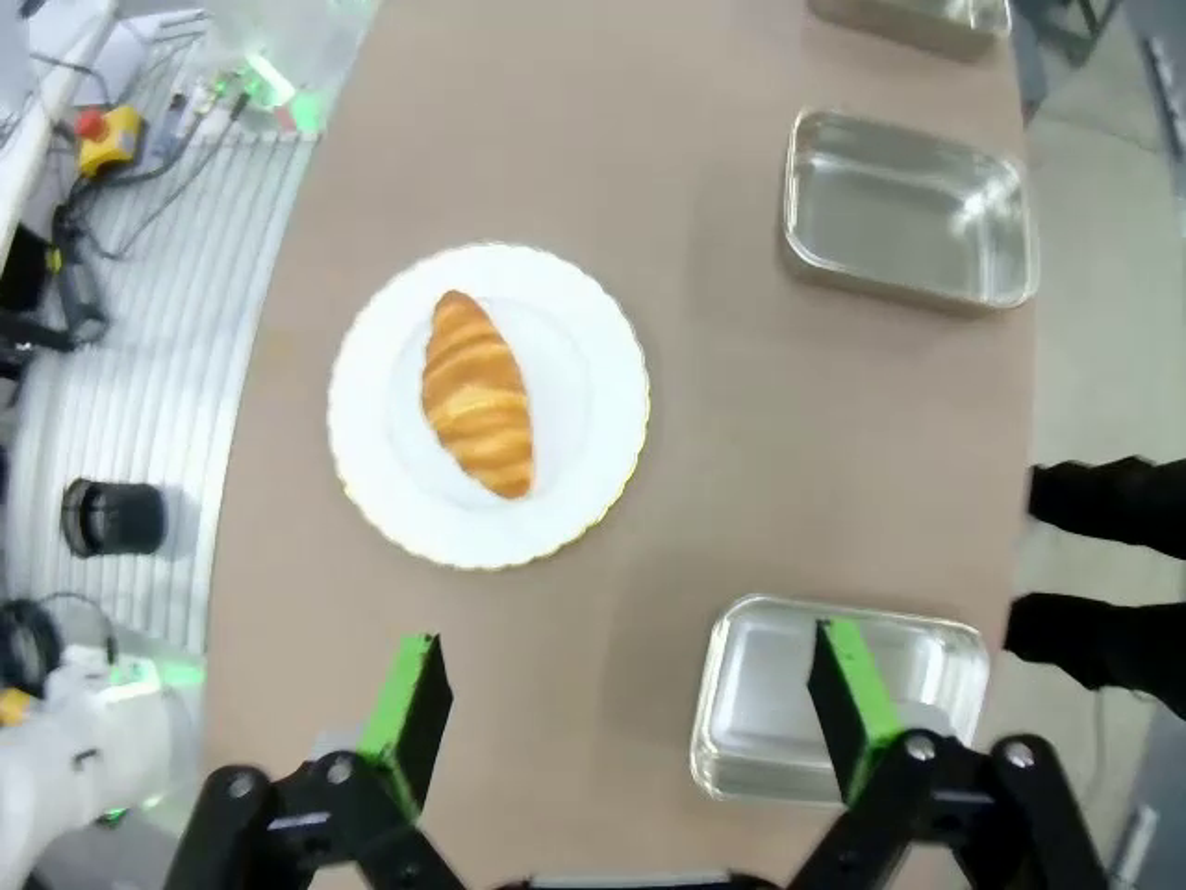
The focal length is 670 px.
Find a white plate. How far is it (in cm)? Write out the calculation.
Location: (579, 353)
Endpoints: (488, 243), (488, 568)
Size in pixels = 568 − 243 = 325 px
Real size ≈ 22.6 cm
Depth = focal length × real size ÷ size in pixels = 670 × 22.6 ÷ 325 = 46.6 cm
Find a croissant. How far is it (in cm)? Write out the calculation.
Location: (471, 388)
Endpoints: (422, 402), (525, 389)
Size in pixels = √((525 − 422)² + (402 − 389)²) = 104 px
Real size ≈ 6.7 cm
Depth = focal length × real size ÷ size in pixels = 670 × 6.7 ÷ 104 = 43.2 cm
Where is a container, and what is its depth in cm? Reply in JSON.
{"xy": [908, 214], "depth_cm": 44.0}
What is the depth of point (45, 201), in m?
0.65
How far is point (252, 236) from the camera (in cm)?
64.5
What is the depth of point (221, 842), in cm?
7.4
